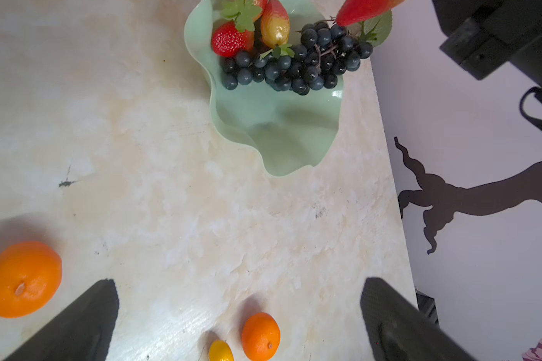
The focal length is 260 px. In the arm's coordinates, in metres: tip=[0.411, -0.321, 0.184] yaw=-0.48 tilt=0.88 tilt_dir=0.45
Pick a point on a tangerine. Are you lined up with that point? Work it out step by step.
Tangerine: pixel (21, 281)
Where the gripper would land if it went straight down: (122, 242)
Offset right in the image ≈ -0.065 m
Offset up in the image ≈ -0.014 m
Image right, in the arm's axes = (cos(yaw), sin(yaw)) = (cos(-0.48), sin(-0.48)) = (0.887, -0.462)
Image up, in the arm's axes = (-sin(yaw), cos(yaw)) = (0.462, 0.887)
Move = offset right × image right + offset up × image up = -0.065 × (0.887, -0.462) + (-0.014) × (0.462, 0.887) = (-0.064, 0.018) m
Goal = tip + move = (0.411, -0.321) + (-0.064, 0.018) = (0.347, -0.303) m
Length of the move = √((-0.064)² + 0.018²) = 0.066 m
Lined up (within 0.02 m)? 0.066 ≥ 0.02, so no
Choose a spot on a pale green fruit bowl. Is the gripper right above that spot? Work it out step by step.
Pale green fruit bowl: pixel (286, 123)
Where the gripper would land if it went straight down: (122, 242)
Offset right in the image ≈ 0.190 m
Offset up in the image ≈ 0.128 m
Image right, in the arm's axes = (cos(yaw), sin(yaw)) = (cos(-0.48), sin(-0.48)) = (0.887, -0.462)
Image up, in the arm's axes = (-sin(yaw), cos(yaw)) = (0.462, 0.887)
Move = offset right × image right + offset up × image up = 0.190 × (0.887, -0.462) + 0.128 × (0.462, 0.887) = (0.228, 0.026) m
Goal = tip + move = (0.411, -0.321) + (0.228, 0.026) = (0.639, -0.295) m
Length of the move = √(0.228² + 0.026²) = 0.229 m
Lined up (within 0.02 m)? 0.229 ≥ 0.02, so no
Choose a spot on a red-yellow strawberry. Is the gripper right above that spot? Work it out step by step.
Red-yellow strawberry: pixel (276, 20)
Where the gripper would land if it went straight down: (122, 242)
Offset right in the image ≈ 0.117 m
Offset up in the image ≈ 0.208 m
Image right, in the arm's axes = (cos(yaw), sin(yaw)) = (cos(-0.48), sin(-0.48)) = (0.887, -0.462)
Image up, in the arm's axes = (-sin(yaw), cos(yaw)) = (0.462, 0.887)
Move = offset right × image right + offset up × image up = 0.117 × (0.887, -0.462) + 0.208 × (0.462, 0.887) = (0.200, 0.130) m
Goal = tip + move = (0.411, -0.321) + (0.200, 0.130) = (0.611, -0.191) m
Length of the move = √(0.200² + 0.130²) = 0.239 m
Lined up (within 0.02 m)? 0.239 ≥ 0.02, so no
